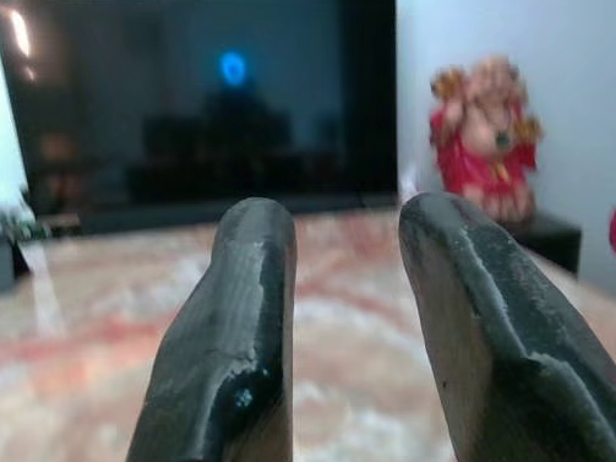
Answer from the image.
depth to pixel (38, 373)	415 mm
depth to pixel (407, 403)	341 mm
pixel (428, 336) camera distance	100 mm
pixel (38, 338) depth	479 mm
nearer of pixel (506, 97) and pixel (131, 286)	pixel (131, 286)
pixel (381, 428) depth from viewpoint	317 mm
